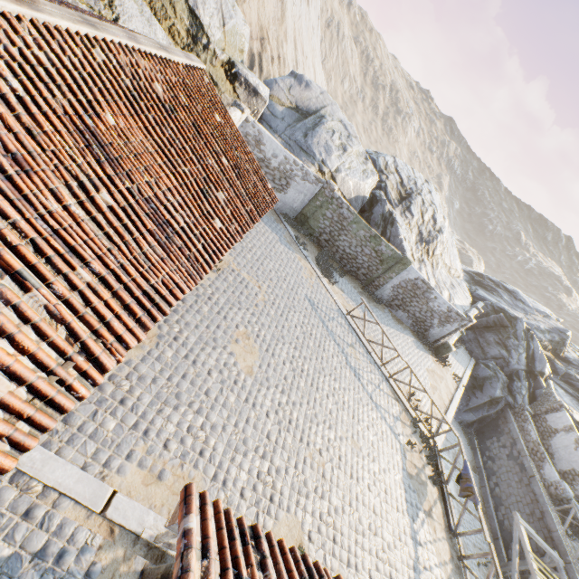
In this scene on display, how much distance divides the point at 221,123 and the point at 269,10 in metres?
33.6

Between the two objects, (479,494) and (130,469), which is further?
(479,494)

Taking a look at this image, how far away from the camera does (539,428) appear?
21266 mm

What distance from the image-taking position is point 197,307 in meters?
8.76

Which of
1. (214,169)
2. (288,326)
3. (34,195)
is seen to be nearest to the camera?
(34,195)

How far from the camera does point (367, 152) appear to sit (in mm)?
25531

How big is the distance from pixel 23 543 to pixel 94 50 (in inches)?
299

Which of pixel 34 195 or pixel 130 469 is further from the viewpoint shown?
pixel 130 469

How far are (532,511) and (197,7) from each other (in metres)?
30.9

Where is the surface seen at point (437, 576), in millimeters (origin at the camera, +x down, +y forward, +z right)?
(8310, 8375, 4279)

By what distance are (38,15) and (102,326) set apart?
4.46m

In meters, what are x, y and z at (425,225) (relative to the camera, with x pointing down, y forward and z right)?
(-5.43, 24.64, 11.59)

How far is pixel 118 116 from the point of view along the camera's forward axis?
4.68 meters

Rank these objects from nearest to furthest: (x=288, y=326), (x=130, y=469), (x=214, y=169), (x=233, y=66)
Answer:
(x=130, y=469) → (x=214, y=169) → (x=288, y=326) → (x=233, y=66)

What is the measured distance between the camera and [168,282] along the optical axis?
4395mm

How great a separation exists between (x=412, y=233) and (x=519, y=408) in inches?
627

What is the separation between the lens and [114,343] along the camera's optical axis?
3.36 meters

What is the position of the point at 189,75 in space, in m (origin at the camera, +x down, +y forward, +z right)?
(-5.43, 7.35, -2.54)

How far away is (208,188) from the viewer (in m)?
6.36

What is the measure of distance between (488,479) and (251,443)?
2121 centimetres

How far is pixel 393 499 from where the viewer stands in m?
9.12

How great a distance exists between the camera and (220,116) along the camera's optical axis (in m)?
8.04

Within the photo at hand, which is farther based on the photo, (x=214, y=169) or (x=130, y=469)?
(x=214, y=169)
